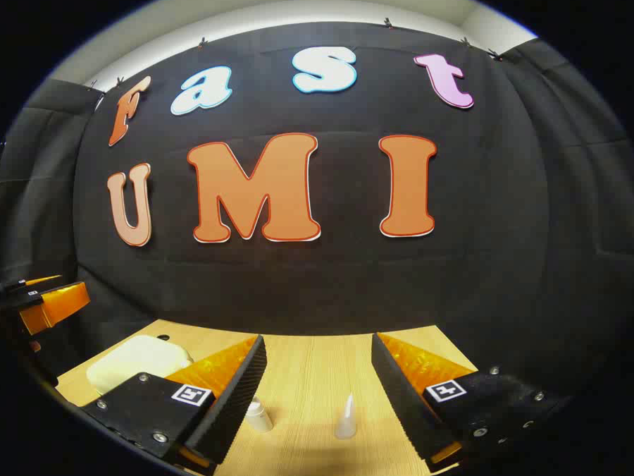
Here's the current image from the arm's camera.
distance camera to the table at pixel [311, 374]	49.2 cm.
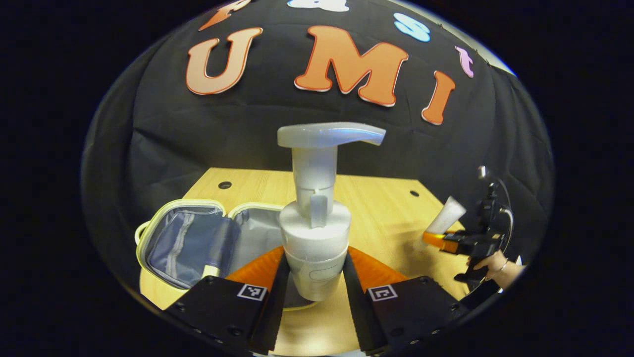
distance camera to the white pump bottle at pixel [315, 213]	9.1 cm.
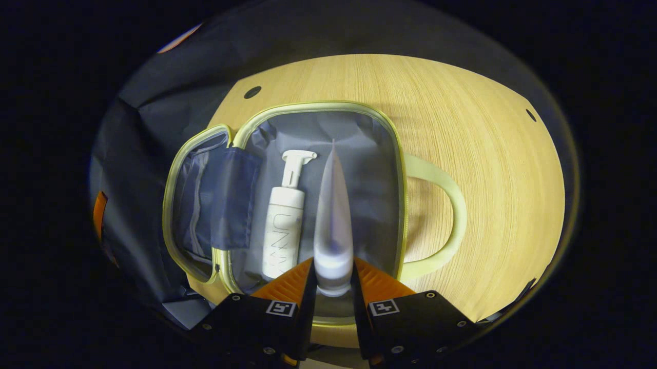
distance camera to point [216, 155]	24.8 cm.
